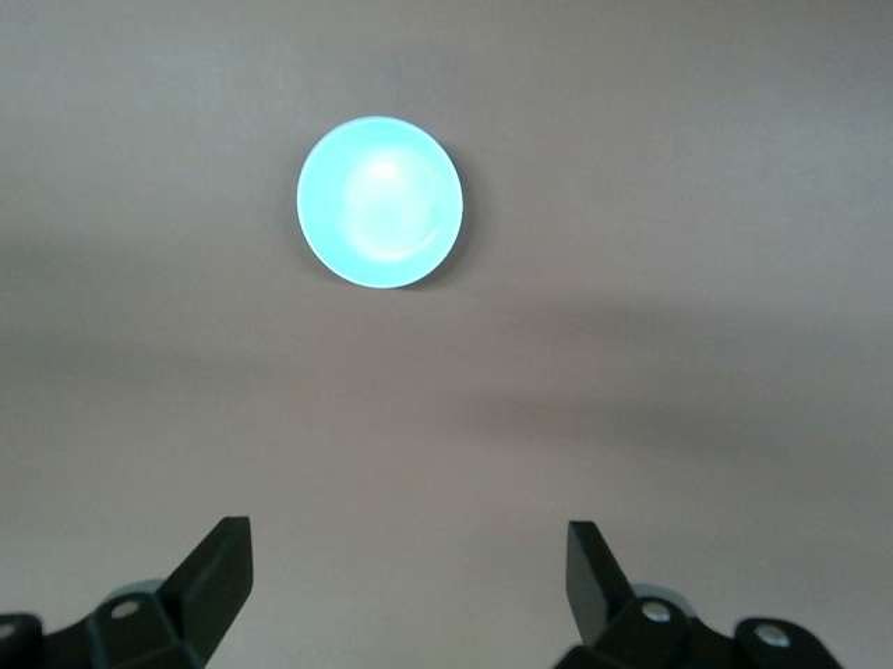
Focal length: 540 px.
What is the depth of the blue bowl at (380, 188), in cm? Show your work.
True size ≈ 12.6 cm
Edge pixels: (380, 117), (380, 287)
Apparent size = 287 − 117 = 170 px
Depth = focal length × true size ÷ apparent size = 540 × 12.6 ÷ 170 = 40.0 cm
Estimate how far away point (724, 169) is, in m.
0.419
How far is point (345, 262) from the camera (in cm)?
42.7
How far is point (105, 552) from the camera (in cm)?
53.1
